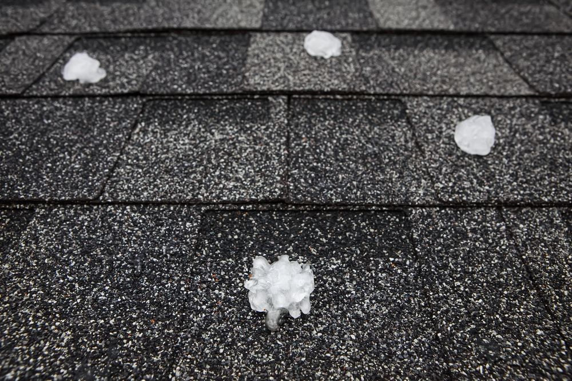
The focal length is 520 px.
| width across the ice chunk @ column 279, row 288 (cm) | 4.2 |
| the ice chunk @ column 279, row 288 camera range (cm) | 31.8 |
